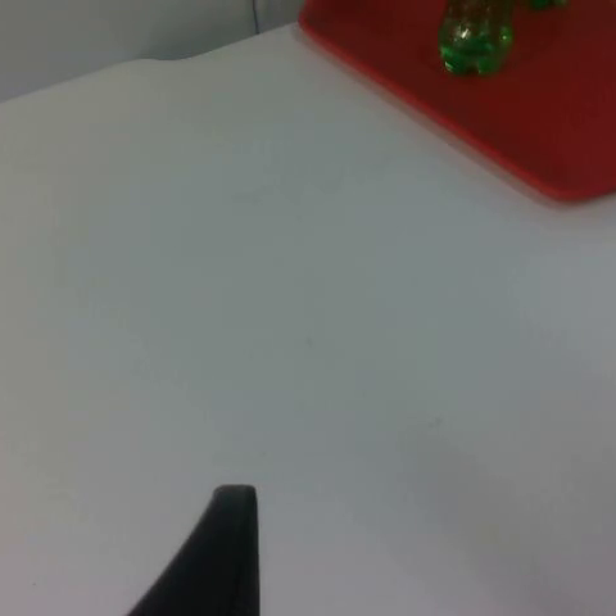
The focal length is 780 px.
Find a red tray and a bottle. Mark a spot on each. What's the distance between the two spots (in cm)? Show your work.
Red tray: pixel (579, 114), depth ≈ 62.9 cm
Bottle: pixel (476, 26), depth ≈ 64.3 cm
Difference in the image plane ≈ 10.8 cm
Depth difference = 64.3 - 62.9 = 1.4 cm
Distance = √(difference in the image plane² + depth difference²) = √(10.8² + 1.4²) = 10.9 cm
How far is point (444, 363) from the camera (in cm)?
48.4
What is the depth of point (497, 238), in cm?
55.2
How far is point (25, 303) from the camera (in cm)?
54.6
